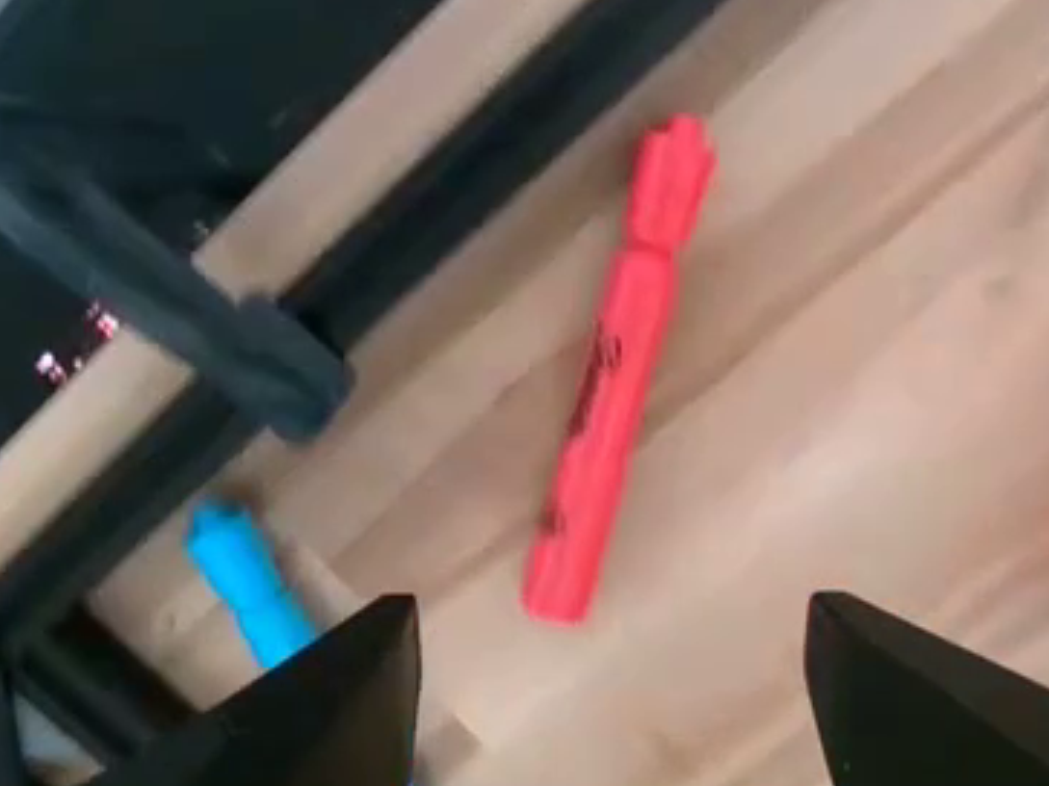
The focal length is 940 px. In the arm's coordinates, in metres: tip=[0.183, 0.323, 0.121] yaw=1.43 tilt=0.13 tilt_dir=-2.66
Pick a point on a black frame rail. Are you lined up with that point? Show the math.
Black frame rail: pixel (385, 270)
Where the gripper would land: (619, 440)
Error right in the image ≈ -0.054 m
Error up in the image ≈ 0.040 m
Image right, in the arm's axes = (cos(yaw), sin(yaw)) = (cos(1.43), sin(1.43)) = (0.140, 0.990)
Image up, in the arm's axes = (-sin(yaw), cos(yaw)) = (-0.990, 0.140)
Move = error right × image right + error up × image up = -0.054 × (0.140, 0.990) + 0.040 × (-0.990, 0.140) = (-0.047, -0.048) m
Target = tip + move = (0.183, 0.323) + (-0.047, -0.048) = (0.136, 0.275) m
Distance to move = √((-0.047)² + (-0.048)²) = 0.067 m
Lined up (within 0.02 m)? 0.067 ≥ 0.02, so no
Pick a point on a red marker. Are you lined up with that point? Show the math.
Red marker: pixel (616, 371)
Where the gripper would land: (619, 440)
Error right in the image ≈ 0.000 m
Error up in the image ≈ 0.016 m
Image right, in the arm's axes = (cos(yaw), sin(yaw)) = (cos(1.43), sin(1.43)) = (0.140, 0.990)
Image up, in the arm's axes = (-sin(yaw), cos(yaw)) = (-0.990, 0.140)
Move = error right × image right + error up × image up = 0.000 × (0.140, 0.990) + 0.016 × (-0.990, 0.140) = (-0.016, 0.002) m
Target = tip + move = (0.183, 0.323) + (-0.016, 0.002) = (0.167, 0.325) m
Distance to move = √((-0.016)² + 0.002²) = 0.016 m
Lined up (within 0.02 m)? 0.016 < 0.02, so yes
